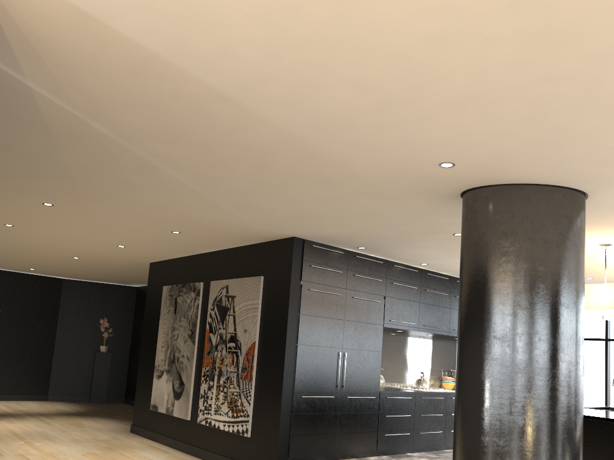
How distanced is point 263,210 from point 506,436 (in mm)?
2876

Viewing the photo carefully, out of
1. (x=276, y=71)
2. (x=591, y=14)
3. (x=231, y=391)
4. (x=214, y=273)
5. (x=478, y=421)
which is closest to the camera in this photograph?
(x=591, y=14)

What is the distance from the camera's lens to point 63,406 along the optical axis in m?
11.1

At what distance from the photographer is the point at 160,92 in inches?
118

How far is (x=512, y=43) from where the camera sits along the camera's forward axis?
2338mm

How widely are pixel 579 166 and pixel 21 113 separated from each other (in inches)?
137

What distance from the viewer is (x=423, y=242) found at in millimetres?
6061

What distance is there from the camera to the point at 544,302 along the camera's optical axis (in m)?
3.78

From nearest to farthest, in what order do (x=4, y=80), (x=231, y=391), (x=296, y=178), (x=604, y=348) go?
1. (x=4, y=80)
2. (x=296, y=178)
3. (x=231, y=391)
4. (x=604, y=348)

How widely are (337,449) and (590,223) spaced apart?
11.9 ft

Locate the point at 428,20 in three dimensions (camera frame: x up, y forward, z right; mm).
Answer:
(807, 2235, 471)

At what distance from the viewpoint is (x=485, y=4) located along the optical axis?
211cm

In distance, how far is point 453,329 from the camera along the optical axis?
26.2ft

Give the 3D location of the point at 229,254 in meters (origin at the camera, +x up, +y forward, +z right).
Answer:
(-0.32, 7.20, -1.01)

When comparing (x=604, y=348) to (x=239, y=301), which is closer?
(x=239, y=301)

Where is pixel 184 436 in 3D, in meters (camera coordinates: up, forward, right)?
(-2.79, 7.20, -1.66)

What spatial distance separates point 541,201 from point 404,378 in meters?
4.91

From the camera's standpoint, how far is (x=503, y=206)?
3.99 meters

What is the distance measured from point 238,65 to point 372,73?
0.62 metres

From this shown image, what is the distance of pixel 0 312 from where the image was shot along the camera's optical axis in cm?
1144

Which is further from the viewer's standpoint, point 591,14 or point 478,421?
point 478,421

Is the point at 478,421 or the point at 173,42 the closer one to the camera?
the point at 173,42

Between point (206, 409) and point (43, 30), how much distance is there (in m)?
5.39
